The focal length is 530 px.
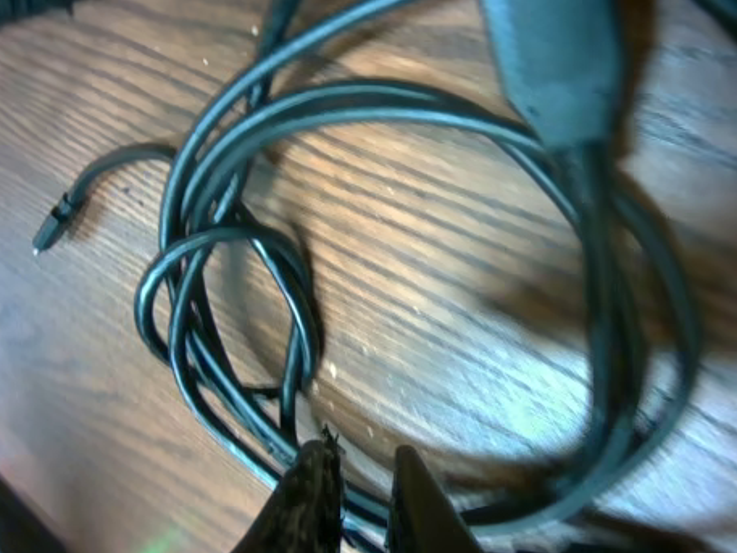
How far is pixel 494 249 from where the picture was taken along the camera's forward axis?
0.349 ft

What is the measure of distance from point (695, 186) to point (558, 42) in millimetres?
35

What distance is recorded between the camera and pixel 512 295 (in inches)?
4.24

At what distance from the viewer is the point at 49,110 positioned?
18.3 cm

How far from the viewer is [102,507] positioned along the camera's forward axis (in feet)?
0.971

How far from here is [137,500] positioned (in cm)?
26.2

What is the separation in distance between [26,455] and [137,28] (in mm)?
325

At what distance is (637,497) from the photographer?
10.7cm

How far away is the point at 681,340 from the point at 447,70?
0.065m

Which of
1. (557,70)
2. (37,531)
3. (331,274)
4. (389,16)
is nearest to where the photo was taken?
(557,70)

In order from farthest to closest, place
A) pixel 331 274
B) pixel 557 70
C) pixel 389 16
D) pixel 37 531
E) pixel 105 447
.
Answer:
pixel 37 531
pixel 105 447
pixel 331 274
pixel 389 16
pixel 557 70

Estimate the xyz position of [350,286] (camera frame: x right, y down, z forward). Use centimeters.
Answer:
(-0.4, 0.2, 13.2)

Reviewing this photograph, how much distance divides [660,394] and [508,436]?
35 mm

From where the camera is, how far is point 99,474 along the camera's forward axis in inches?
11.04

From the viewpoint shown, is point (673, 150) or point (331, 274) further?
point (331, 274)

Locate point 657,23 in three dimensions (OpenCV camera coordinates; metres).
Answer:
(0.044, -0.038, 0.078)

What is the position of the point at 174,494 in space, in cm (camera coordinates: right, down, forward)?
(-8.7, 9.8, 23.4)

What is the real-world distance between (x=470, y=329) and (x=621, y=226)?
3.9 centimetres

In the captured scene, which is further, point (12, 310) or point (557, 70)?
point (12, 310)

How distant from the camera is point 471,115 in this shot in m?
0.097

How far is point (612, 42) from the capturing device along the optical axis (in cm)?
6.8

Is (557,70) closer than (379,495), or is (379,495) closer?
(557,70)

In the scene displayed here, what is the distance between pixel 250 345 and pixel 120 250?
2.59 inches
